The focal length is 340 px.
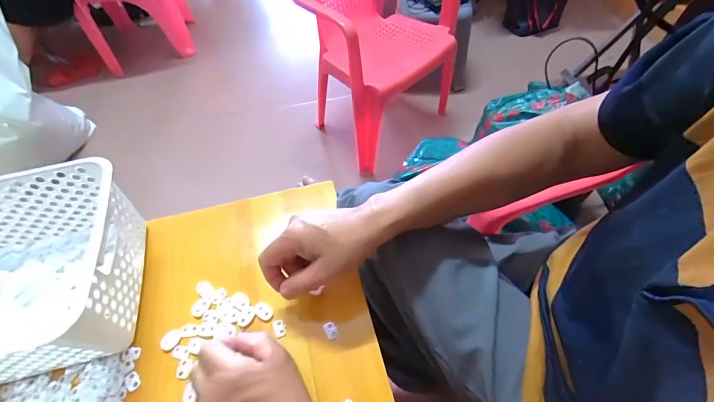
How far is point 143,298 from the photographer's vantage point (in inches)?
15.71

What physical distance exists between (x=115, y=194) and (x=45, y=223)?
5.09 inches

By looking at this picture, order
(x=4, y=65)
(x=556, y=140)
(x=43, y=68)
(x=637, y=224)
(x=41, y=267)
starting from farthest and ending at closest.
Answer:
(x=43, y=68) → (x=4, y=65) → (x=41, y=267) → (x=556, y=140) → (x=637, y=224)

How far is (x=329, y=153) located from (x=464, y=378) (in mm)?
1020

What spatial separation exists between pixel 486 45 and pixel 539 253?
144.6cm

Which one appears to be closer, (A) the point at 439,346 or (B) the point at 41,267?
(A) the point at 439,346

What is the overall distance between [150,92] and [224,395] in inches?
61.95

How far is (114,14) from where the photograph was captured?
163.2cm

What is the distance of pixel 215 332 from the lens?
378 millimetres

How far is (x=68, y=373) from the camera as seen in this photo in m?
0.357

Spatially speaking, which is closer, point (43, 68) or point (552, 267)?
point (552, 267)

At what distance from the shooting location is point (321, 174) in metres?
1.314

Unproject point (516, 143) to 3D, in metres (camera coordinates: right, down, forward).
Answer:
(0.164, -0.059, 0.346)

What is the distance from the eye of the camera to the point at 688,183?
236mm

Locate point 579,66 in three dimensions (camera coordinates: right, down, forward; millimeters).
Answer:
(840, -509, 1269)

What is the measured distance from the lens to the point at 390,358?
582 millimetres

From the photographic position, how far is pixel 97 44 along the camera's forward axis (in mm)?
1386

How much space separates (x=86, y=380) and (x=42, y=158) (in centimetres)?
110.0

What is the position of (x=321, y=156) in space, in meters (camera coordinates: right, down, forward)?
(-0.136, -0.168, 1.283)

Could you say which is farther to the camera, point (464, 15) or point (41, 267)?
point (464, 15)

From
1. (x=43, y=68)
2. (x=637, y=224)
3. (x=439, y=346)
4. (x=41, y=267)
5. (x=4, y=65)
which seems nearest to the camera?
(x=637, y=224)

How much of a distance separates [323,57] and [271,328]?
855 mm

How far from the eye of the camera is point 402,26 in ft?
3.531
